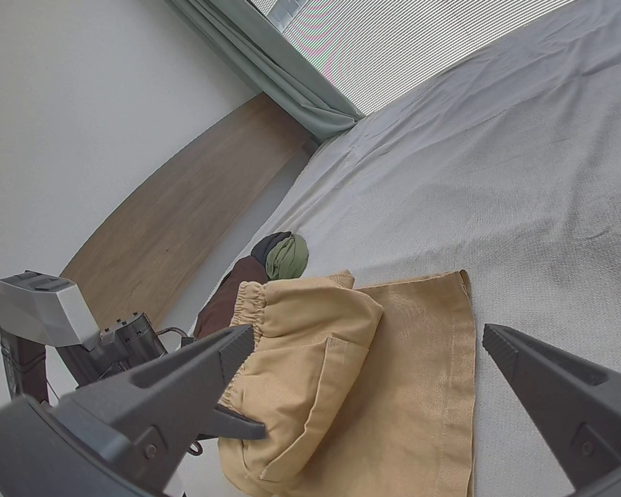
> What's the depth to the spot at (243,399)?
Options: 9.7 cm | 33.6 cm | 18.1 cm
18.1 cm
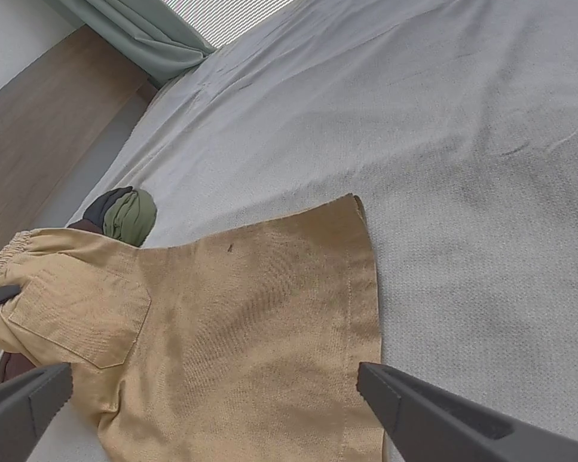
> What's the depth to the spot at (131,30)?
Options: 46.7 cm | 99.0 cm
99.0 cm
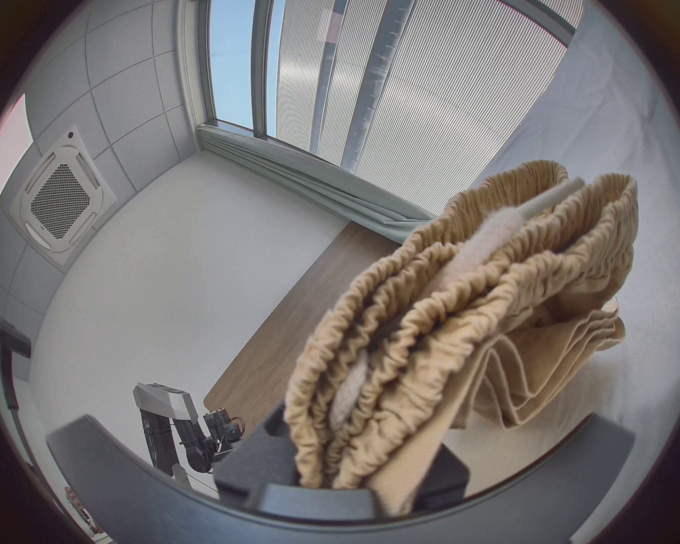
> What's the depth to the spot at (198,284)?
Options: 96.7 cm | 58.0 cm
96.7 cm
